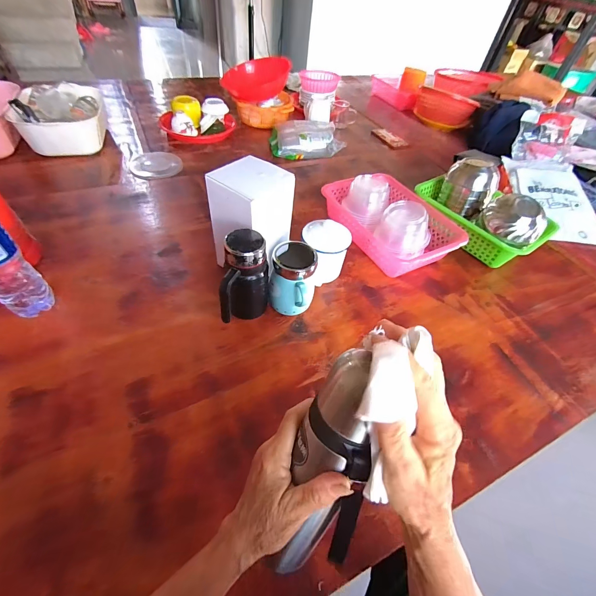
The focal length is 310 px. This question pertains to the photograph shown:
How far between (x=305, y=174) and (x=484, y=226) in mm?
521

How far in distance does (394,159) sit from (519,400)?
0.85 meters

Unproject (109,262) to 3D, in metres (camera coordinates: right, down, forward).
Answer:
(-0.391, -0.073, 0.631)

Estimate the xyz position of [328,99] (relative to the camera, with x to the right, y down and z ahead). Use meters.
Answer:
(0.114, -0.732, 1.128)

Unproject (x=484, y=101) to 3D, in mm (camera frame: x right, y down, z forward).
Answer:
(727, -766, 1187)

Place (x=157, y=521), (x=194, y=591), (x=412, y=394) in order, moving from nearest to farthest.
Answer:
(x=412, y=394) < (x=194, y=591) < (x=157, y=521)

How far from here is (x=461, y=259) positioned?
71.6cm

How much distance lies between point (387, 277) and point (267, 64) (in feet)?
2.94

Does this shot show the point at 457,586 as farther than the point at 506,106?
No

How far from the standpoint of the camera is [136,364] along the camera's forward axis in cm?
49.4

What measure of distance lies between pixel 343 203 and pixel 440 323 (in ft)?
1.16

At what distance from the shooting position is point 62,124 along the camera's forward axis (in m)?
0.85

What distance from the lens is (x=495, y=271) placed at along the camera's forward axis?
0.71 m

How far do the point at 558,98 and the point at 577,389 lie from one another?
115.7cm

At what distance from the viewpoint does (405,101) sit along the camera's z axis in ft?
4.43

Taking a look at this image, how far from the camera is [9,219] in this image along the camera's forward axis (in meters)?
0.54

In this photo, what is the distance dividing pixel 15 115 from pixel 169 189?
17.59 inches

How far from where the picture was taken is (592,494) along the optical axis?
1125mm

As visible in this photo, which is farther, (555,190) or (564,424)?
(555,190)

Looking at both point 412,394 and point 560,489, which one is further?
point 560,489

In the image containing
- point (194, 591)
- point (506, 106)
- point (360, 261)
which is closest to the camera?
point (194, 591)

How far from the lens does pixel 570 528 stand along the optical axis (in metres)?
1.14

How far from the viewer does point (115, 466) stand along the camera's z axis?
0.39 metres
